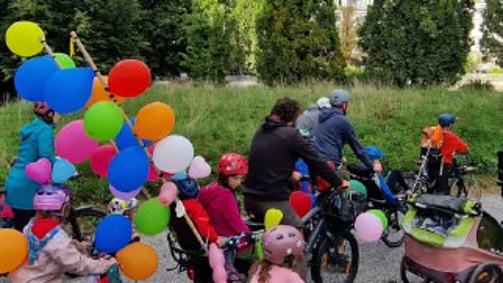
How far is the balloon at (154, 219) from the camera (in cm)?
456.1
